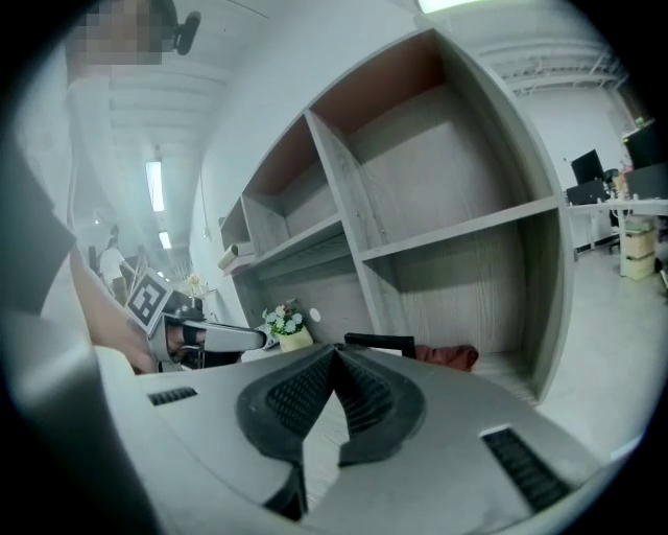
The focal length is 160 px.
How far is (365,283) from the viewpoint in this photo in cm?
22.4

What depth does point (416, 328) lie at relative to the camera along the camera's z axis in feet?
1.032

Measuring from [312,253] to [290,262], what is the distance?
11.7 cm

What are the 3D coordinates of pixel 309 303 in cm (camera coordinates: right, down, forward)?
(-8.4, 14.2, 53.3)

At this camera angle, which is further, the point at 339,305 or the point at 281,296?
the point at 281,296

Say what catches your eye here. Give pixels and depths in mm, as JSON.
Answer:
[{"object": "dark red cloth", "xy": [446, 357], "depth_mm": 248}]

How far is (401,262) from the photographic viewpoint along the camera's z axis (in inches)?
12.38

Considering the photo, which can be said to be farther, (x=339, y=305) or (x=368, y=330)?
(x=339, y=305)

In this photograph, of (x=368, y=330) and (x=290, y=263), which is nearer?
(x=368, y=330)

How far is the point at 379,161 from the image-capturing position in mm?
290

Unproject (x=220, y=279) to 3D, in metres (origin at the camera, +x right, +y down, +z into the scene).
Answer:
(-1.085, 0.160, 1.311)

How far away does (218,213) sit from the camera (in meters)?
1.023

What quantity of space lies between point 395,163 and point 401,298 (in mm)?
283

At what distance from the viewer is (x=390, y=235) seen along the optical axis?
312mm

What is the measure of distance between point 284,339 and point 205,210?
5.459 feet

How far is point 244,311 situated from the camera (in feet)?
2.075

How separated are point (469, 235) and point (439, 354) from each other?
9.54 inches

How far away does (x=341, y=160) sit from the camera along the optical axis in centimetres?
25.2
